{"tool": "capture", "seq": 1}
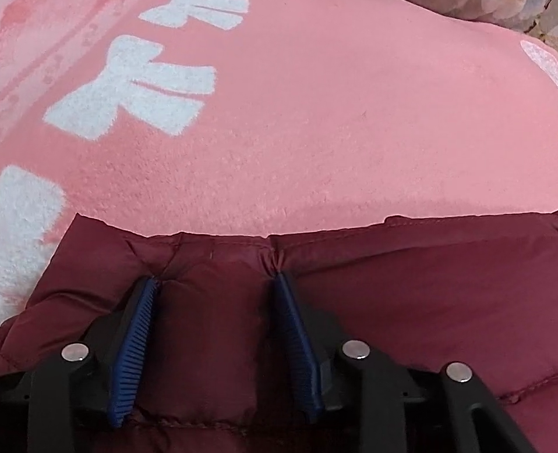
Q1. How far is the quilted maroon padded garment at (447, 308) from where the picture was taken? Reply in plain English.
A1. Judging by eye, the quilted maroon padded garment at (447, 308) is 0.130 m from the camera.

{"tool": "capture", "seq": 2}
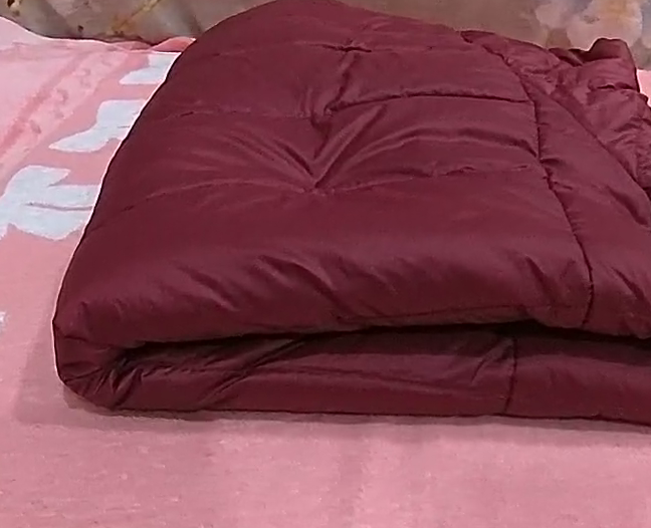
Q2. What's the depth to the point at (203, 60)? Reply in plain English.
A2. Measured from the camera, the point at (203, 60) is 0.301 m away.

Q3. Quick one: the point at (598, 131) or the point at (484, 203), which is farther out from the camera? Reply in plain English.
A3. Between the point at (484, 203) and the point at (598, 131), the more distant from the lens is the point at (598, 131).

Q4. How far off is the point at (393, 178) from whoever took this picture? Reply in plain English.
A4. The camera is separated from the point at (393, 178) by 0.213 m.

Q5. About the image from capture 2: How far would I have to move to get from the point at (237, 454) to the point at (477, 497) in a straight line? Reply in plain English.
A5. The point at (237, 454) and the point at (477, 497) sit about 0.075 m from each other.

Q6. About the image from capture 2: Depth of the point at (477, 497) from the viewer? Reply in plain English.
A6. The point at (477, 497) has a depth from the camera of 0.171 m.

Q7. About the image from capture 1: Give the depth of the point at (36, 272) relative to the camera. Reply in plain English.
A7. Along the camera's viewing axis, the point at (36, 272) is 0.120 m out.

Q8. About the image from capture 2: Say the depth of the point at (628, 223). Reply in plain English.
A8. Seen from the camera, the point at (628, 223) lies at a depth of 0.197 m.

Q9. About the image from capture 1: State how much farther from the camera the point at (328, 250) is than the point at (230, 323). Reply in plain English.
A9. Relative to the camera, the point at (328, 250) is deeper than the point at (230, 323) by 0.025 m.

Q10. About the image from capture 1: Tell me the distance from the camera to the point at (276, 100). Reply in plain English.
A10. From where the picture was taken, the point at (276, 100) is about 0.229 m away.

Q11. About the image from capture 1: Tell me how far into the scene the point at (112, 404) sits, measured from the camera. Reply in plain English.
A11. The camera sees the point at (112, 404) at a depth of 0.061 m.

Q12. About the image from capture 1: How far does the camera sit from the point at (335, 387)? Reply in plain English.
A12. The depth of the point at (335, 387) is 0.073 m.

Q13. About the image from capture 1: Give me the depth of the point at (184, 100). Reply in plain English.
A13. The depth of the point at (184, 100) is 0.206 m.

